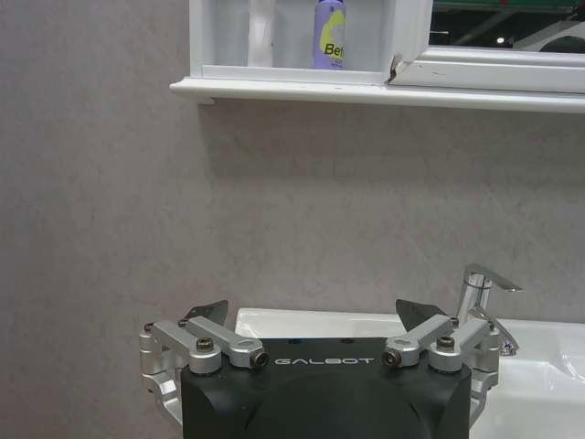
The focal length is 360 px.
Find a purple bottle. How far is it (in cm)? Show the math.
Pixel: (330, 37)
Opposite edges: (314, 34), (344, 35)
Size in the image = √((344 - 314)² + (35 - 34)²) = 30 px
Actual size ≈ 4.2 cm
Depth = focal length × actual size / size in the image = 360 × 4.2 / 30 = 50.4 cm
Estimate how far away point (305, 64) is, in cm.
58.2
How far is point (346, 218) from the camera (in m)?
0.63
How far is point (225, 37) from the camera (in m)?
0.57
